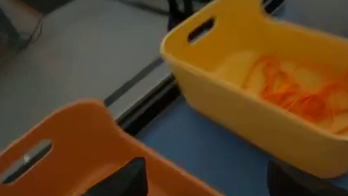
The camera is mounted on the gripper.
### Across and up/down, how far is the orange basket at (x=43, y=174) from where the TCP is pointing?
0.134 m to the left, then 0.063 m down

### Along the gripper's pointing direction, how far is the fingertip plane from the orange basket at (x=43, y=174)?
0.107 m

